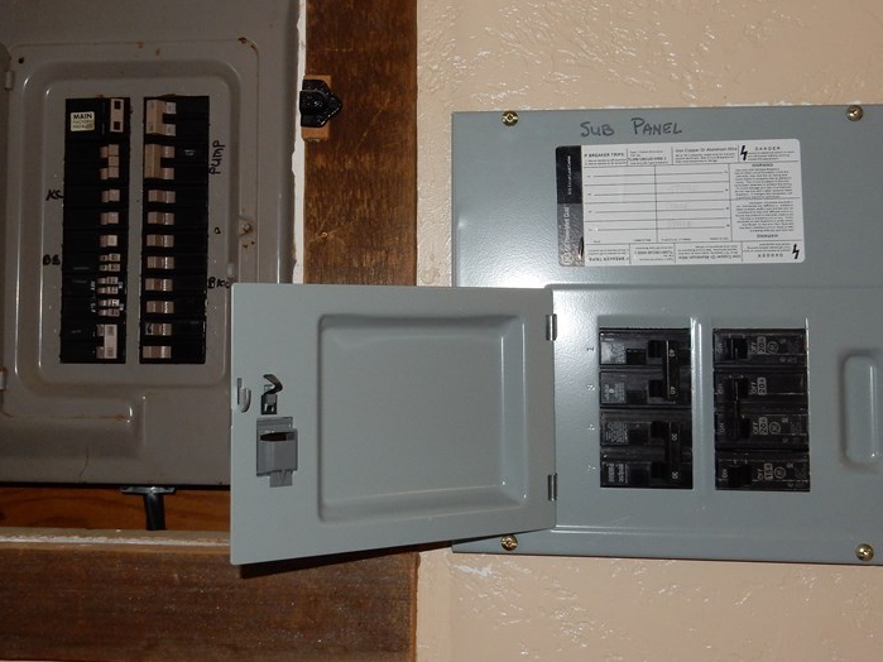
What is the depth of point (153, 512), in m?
0.99
